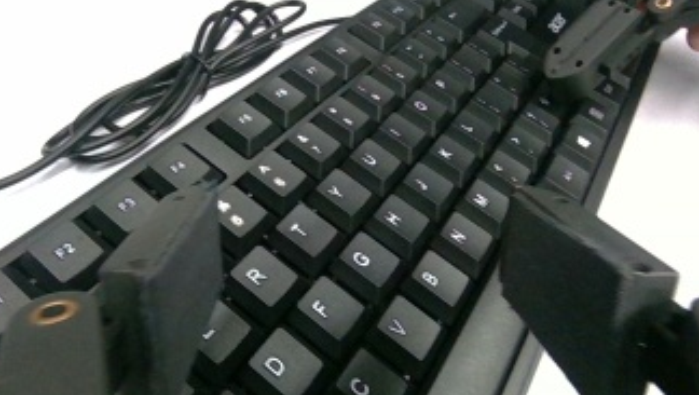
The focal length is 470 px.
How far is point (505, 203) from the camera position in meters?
0.16

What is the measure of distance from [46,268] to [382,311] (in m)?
0.09

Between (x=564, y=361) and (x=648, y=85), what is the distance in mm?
238

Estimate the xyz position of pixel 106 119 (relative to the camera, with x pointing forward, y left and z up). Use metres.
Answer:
(0.160, 0.086, 0.028)

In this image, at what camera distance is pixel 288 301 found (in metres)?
0.12

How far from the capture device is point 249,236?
0.13m

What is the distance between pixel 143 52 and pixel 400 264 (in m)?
0.14

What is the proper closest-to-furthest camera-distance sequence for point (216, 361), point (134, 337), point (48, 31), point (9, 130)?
point (134, 337), point (216, 361), point (9, 130), point (48, 31)

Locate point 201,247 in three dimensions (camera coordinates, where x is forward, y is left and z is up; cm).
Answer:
(8.4, 2.7, -0.9)

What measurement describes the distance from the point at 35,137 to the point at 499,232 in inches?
6.35

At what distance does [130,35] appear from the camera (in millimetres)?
198

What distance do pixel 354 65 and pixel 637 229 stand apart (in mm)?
131

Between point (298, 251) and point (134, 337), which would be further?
point (298, 251)

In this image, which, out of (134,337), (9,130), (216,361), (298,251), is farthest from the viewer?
(9,130)

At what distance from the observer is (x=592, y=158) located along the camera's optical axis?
0.619 ft

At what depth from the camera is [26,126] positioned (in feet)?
0.52

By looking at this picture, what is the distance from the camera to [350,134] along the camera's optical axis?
0.533 ft

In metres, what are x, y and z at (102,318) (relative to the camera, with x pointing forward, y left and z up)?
(0.063, 0.034, -0.017)

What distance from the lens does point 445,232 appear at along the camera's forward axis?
0.15 meters

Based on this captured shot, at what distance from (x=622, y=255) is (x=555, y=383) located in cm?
9.1

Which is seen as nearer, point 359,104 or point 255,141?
point 255,141

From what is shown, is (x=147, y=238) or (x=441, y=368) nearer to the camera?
(x=147, y=238)

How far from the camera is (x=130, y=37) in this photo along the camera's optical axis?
0.647ft
